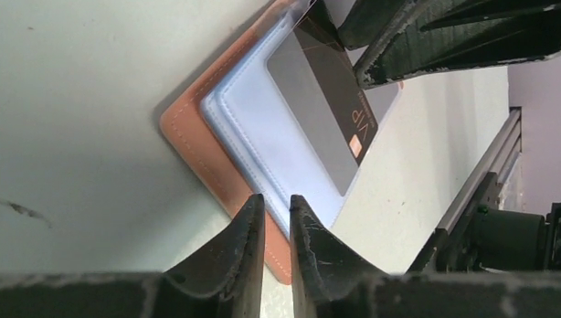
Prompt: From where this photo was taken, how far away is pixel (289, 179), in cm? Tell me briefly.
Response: Maybe 17.3 centimeters.

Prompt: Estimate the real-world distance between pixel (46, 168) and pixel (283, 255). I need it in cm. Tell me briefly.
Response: About 10.7 centimeters apart.

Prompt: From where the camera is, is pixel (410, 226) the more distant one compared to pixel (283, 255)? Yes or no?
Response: yes

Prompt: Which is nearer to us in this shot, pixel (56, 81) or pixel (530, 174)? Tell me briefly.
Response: It looks like pixel (56, 81) is nearer.

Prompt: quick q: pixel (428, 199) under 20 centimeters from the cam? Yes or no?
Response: no

